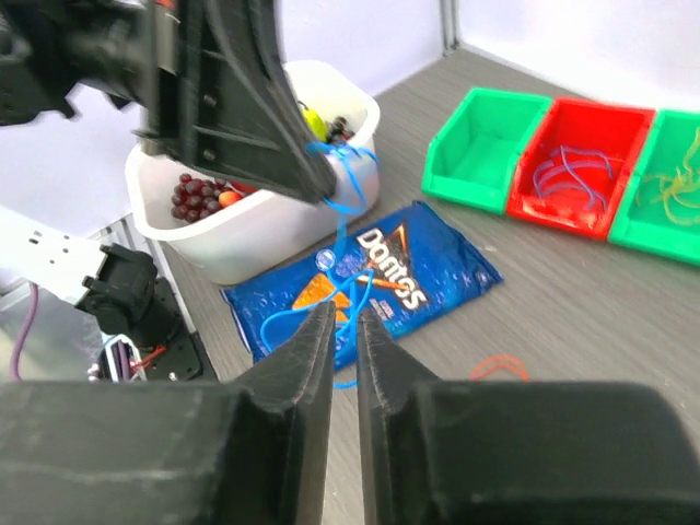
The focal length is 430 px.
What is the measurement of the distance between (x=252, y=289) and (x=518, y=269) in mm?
335

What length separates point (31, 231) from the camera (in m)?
0.446

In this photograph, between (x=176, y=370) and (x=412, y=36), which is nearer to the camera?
(x=176, y=370)

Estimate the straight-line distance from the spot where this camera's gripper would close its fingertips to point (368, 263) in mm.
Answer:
401

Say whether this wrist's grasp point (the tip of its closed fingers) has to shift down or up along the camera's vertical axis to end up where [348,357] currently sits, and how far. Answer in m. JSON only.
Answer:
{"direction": "down", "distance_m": 0.090}

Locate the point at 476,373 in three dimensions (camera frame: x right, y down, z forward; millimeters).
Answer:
(133, 119, 456)

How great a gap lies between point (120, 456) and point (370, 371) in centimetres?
6.1

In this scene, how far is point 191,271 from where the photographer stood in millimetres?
657

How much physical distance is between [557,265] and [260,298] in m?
0.366

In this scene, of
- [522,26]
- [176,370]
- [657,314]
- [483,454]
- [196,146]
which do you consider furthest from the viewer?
[522,26]

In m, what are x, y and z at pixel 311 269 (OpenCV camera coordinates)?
(-0.054, 0.010, 0.569)

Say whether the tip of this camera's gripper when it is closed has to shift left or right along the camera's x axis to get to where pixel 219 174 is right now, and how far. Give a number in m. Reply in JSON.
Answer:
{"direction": "left", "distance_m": 0.072}

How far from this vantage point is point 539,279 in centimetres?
50.6

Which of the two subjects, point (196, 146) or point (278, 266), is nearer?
point (196, 146)

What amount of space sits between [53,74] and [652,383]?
21.63 inches

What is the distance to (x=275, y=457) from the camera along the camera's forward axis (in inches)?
2.14

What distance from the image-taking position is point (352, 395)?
0.475 metres

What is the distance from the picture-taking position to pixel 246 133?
0.763 ft

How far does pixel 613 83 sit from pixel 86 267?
0.794 m

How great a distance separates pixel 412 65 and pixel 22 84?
80.7 centimetres

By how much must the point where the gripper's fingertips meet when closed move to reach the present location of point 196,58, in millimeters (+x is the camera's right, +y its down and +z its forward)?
(-76, -121, 66)

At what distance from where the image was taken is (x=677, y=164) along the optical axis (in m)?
0.530

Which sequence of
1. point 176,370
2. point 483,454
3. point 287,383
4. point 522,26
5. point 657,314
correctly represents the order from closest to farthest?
point 483,454, point 287,383, point 657,314, point 176,370, point 522,26

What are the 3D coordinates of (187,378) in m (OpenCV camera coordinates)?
(-0.205, 0.146, 0.532)

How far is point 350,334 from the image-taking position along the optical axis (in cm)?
49.2

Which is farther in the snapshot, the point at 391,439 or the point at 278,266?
the point at 278,266

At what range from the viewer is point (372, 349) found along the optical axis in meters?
0.101
